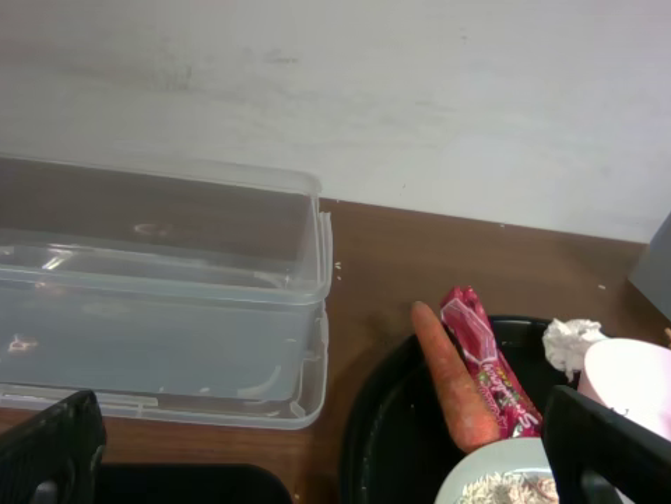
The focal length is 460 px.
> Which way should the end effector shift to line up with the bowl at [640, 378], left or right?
Right.
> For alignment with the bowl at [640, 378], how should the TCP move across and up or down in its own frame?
It's 245 mm right and 169 mm down.
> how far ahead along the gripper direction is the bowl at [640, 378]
It's 201 mm.
